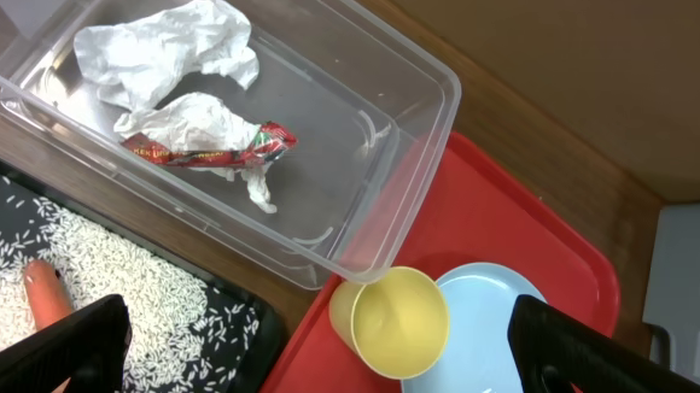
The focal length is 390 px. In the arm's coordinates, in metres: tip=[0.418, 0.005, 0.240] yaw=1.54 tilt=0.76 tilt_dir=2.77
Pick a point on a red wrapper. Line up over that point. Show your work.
Red wrapper: pixel (272, 141)
Going straight down, the gripper lands at: (230, 288)
Gap right in the image ≈ 0.020 m
Gap up in the image ≈ 0.111 m
Image right, in the arm's axes = (cos(yaw), sin(yaw)) = (cos(1.54), sin(1.54)) = (0.031, 1.000)
Image up, in the arm's axes = (-sin(yaw), cos(yaw)) = (-1.000, 0.031)
Move = gap right × image right + gap up × image up = 0.020 × (0.031, 1.000) + 0.111 × (-1.000, 0.031) = (-0.110, 0.023) m
Target = tip + move = (0.418, 0.005) + (-0.110, 0.023) = (0.308, 0.028) m
Distance to move = √((-0.110)² + 0.023²) = 0.112 m
Lined up already (within 0.02 m)? 0.112 ≥ 0.02, so no
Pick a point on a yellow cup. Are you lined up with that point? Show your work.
Yellow cup: pixel (390, 318)
Going straight down, the gripper lands at: (230, 288)
Gap right in the image ≈ 0.129 m
Gap up in the image ≈ -0.023 m
Image right, in the arm's axes = (cos(yaw), sin(yaw)) = (cos(1.54), sin(1.54)) = (0.031, 1.000)
Image up, in the arm's axes = (-sin(yaw), cos(yaw)) = (-1.000, 0.031)
Move = gap right × image right + gap up × image up = 0.129 × (0.031, 1.000) + (-0.023) × (-1.000, 0.031) = (0.027, 0.128) m
Target = tip + move = (0.418, 0.005) + (0.027, 0.128) = (0.445, 0.133) m
Distance to move = √(0.027² + 0.128²) = 0.131 m
Lined up (within 0.02 m)? 0.131 ≥ 0.02, so no
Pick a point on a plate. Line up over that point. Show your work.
Plate: pixel (482, 286)
Going straight down, the gripper lands at: (230, 288)
Gap right in the image ≈ 0.250 m
Gap up in the image ≈ 0.003 m
Image right, in the arm's axes = (cos(yaw), sin(yaw)) = (cos(1.54), sin(1.54)) = (0.031, 1.000)
Image up, in the arm's axes = (-sin(yaw), cos(yaw)) = (-1.000, 0.031)
Move = gap right × image right + gap up × image up = 0.250 × (0.031, 1.000) + 0.003 × (-1.000, 0.031) = (0.005, 0.250) m
Target = tip + move = (0.418, 0.005) + (0.005, 0.250) = (0.423, 0.255) m
Distance to move = √(0.005² + 0.250²) = 0.250 m
Lined up already (within 0.02 m)? 0.250 ≥ 0.02, so no
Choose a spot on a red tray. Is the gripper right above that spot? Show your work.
Red tray: pixel (484, 222)
Going straight down, the gripper lands at: (230, 288)
Gap right in the image ≈ 0.261 m
Gap up in the image ≈ 0.068 m
Image right, in the arm's axes = (cos(yaw), sin(yaw)) = (cos(1.54), sin(1.54)) = (0.031, 1.000)
Image up, in the arm's axes = (-sin(yaw), cos(yaw)) = (-1.000, 0.031)
Move = gap right × image right + gap up × image up = 0.261 × (0.031, 1.000) + 0.068 × (-1.000, 0.031) = (-0.060, 0.263) m
Target = tip + move = (0.418, 0.005) + (-0.060, 0.263) = (0.358, 0.268) m
Distance to move = √((-0.060)² + 0.263²) = 0.270 m
Lined up (within 0.02 m)? 0.270 ≥ 0.02, so no
